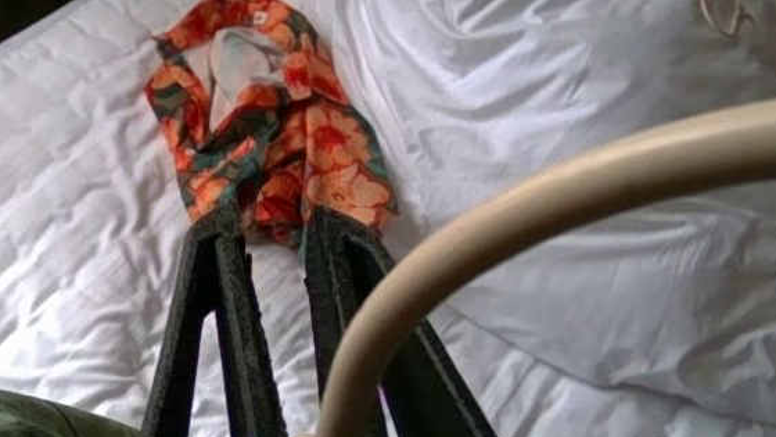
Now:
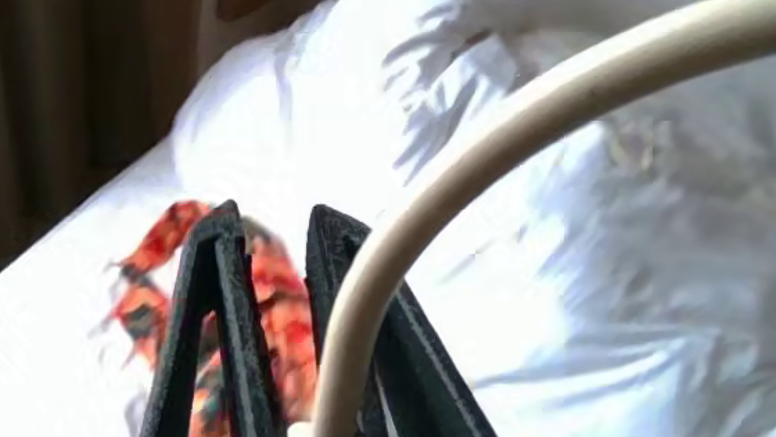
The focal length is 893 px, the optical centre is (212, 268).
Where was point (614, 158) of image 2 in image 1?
[700, 14]
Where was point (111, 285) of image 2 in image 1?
[144, 57]
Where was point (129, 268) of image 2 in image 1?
[165, 44]
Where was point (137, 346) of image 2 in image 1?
[161, 125]
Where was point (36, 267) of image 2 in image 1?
[69, 26]
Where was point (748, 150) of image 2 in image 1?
out of view
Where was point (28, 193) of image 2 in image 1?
out of view
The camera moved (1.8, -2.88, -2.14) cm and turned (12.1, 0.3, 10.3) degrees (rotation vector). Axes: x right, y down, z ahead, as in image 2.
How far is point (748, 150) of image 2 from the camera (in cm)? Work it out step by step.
Match in image 1: out of view, so can't triangulate
Estimated depth ≈ 114.9 cm
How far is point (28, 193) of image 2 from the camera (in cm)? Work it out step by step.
Match in image 1: out of view, so can't triangulate
Estimated depth ≈ 219.1 cm
